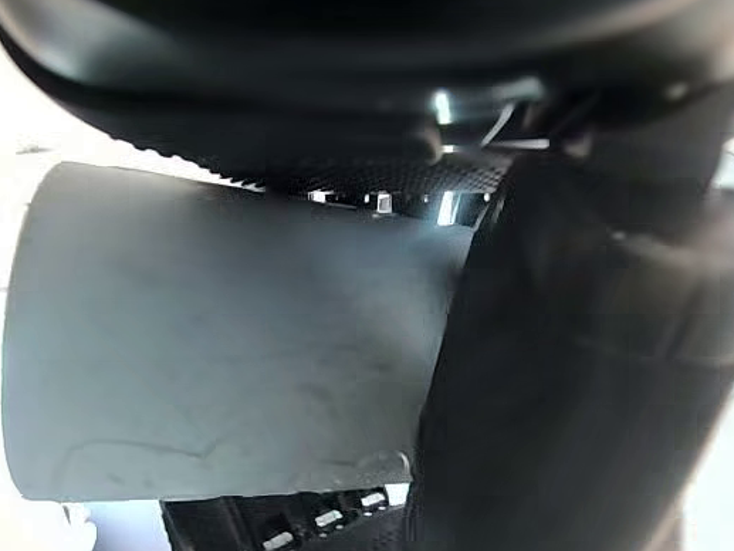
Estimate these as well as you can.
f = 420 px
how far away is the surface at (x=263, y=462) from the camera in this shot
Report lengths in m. 0.071 metres.
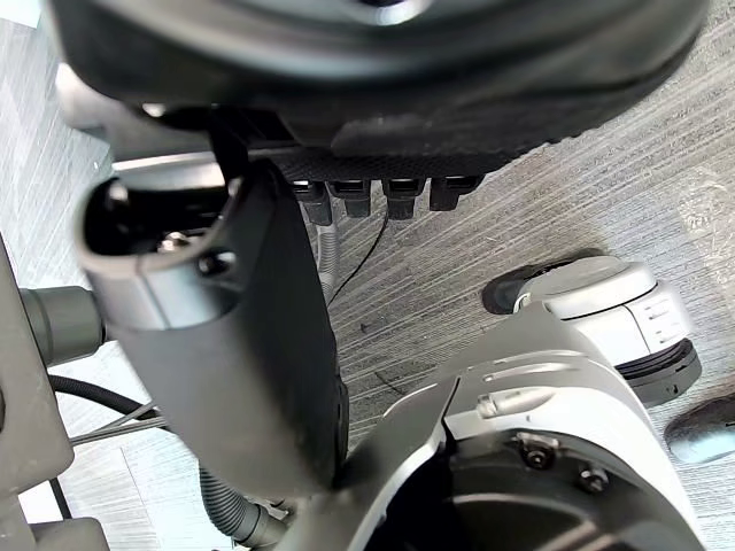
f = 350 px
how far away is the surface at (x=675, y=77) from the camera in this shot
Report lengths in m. 0.468 metres.
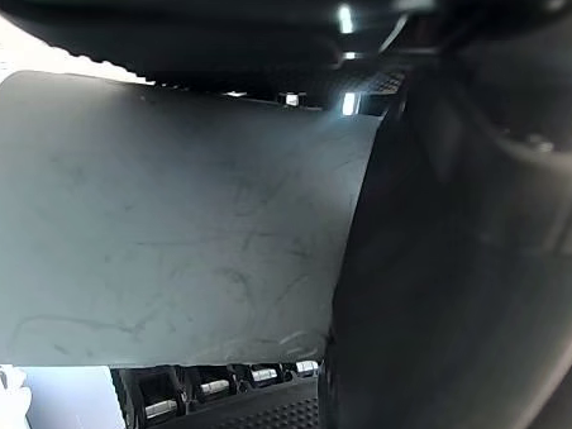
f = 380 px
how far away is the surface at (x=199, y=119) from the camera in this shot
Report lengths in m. 0.075 metres.
